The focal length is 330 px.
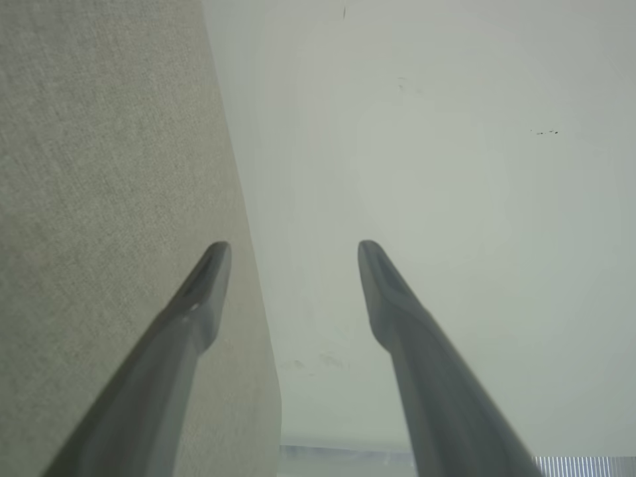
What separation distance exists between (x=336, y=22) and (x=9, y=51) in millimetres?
475

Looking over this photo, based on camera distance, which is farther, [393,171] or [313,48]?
[393,171]

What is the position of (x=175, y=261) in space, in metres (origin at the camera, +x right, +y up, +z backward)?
(-0.108, -0.017, -0.239)

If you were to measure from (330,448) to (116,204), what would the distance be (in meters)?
1.326

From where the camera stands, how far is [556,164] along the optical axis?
1.977 feet

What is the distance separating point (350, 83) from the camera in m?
0.533

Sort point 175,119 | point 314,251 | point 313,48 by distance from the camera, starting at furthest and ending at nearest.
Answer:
point 314,251
point 313,48
point 175,119

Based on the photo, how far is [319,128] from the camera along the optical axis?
1.884ft

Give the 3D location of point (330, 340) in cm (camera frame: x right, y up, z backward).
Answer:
(3.3, -27.9, -89.0)

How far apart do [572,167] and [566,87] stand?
15.3 centimetres

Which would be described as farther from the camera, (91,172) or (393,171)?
(393,171)

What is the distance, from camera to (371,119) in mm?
564

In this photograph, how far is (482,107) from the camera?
0.551 meters

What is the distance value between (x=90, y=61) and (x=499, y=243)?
0.751 meters

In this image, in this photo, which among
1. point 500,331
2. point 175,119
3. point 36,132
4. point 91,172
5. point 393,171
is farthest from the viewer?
point 500,331

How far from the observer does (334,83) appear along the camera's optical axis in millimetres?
533

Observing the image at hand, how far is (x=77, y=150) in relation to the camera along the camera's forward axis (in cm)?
15.1

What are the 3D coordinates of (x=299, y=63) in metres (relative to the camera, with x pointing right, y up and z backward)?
(-0.030, 0.286, -0.516)

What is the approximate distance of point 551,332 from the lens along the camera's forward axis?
33.32 inches

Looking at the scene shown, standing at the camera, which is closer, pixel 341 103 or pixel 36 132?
pixel 36 132

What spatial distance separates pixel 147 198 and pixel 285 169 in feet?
1.407

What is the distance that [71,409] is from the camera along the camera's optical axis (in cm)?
15.2

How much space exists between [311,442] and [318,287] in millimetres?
770
